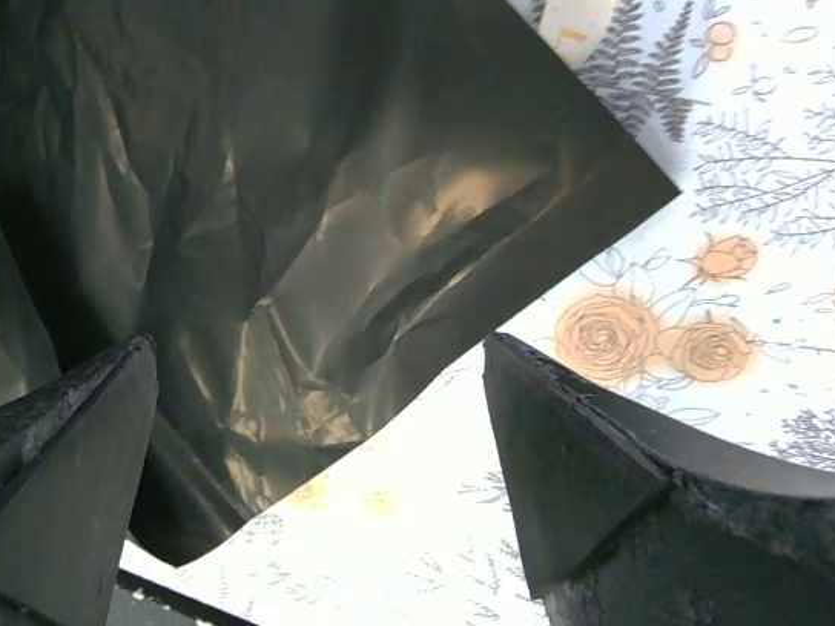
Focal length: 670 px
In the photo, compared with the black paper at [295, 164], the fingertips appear lower.
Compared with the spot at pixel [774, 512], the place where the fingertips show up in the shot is higher.
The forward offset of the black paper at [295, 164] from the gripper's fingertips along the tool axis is 0.14 metres.
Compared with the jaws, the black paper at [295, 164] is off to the left.
